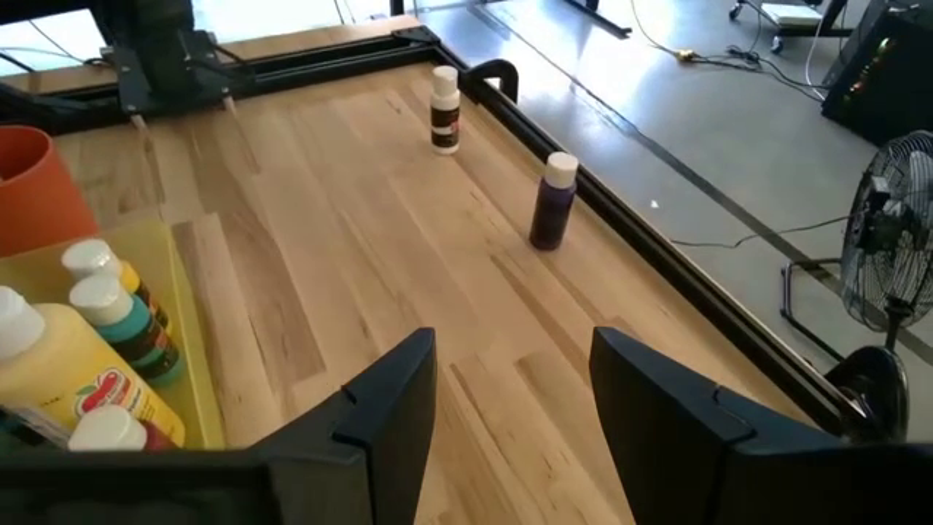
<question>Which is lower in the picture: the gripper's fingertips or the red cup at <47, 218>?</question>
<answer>The gripper's fingertips.</answer>
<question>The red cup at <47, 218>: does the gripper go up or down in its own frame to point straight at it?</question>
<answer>Down.</answer>
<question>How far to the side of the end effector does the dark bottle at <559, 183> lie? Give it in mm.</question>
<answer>Right by 62 mm.</answer>
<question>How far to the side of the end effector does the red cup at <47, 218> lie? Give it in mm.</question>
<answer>Left by 339 mm.</answer>
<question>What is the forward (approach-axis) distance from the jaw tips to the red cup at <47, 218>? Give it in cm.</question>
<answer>24.9 cm.</answer>
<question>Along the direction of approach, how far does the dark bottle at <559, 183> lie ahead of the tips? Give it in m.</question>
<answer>0.322 m.</answer>
